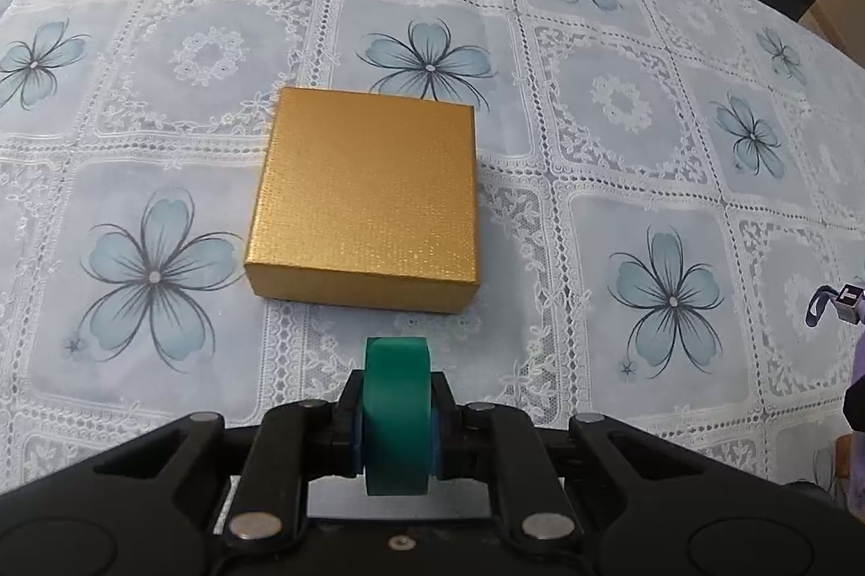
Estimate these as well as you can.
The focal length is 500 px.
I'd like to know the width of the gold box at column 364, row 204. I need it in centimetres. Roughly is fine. Best guess: 8 centimetres.
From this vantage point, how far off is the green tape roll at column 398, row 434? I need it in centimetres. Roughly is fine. It's about 12 centimetres away.
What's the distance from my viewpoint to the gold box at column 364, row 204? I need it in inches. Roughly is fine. Maybe 7 inches.
